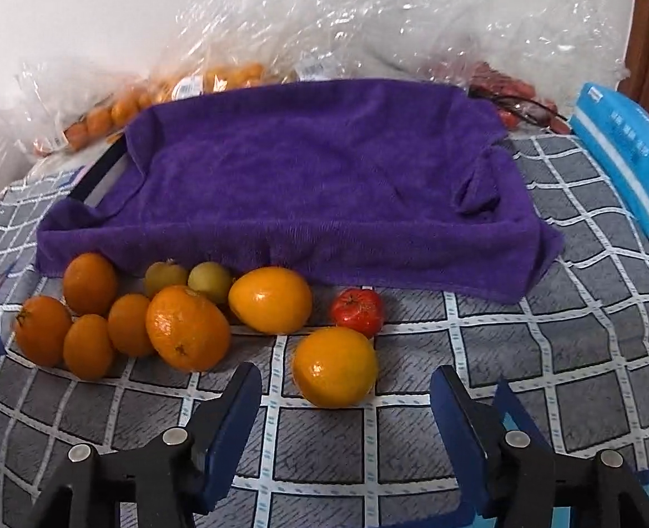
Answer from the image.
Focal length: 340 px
Less than 0.2 metres from the camera: is that where pixel (332, 235) is? -> Yes.
camera to the grey checked cloth at (587, 327) distance pls
Answer in a sentence. -> The camera is 0.136 metres from the grey checked cloth at (587, 327).
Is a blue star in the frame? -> No.
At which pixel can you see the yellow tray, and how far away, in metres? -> No yellow tray in view, so I can't say.
